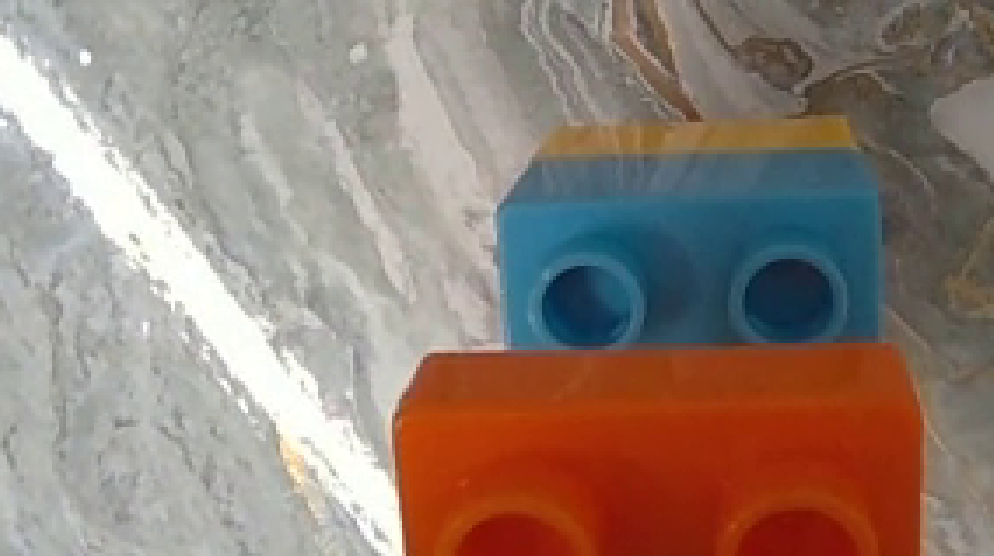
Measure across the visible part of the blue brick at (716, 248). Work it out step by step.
Actual size: about 2.9 cm
Opposite edges: (502, 252), (880, 245)
Size in the image = sqrt((880 - 502)^2 + (252 - 245)^2) = 378 px
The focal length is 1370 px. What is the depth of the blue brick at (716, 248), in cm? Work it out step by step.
Depth = focal length * actual size / size in the image = 1370 * 2.9 / 378 = 10.5 cm
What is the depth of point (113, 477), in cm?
20.6
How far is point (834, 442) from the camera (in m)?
0.082
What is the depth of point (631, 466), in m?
0.083
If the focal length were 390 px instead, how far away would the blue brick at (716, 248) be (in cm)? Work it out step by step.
Depth = focal length * actual size / size in the image = 390 * 2.9 / 378 = 3.0 cm
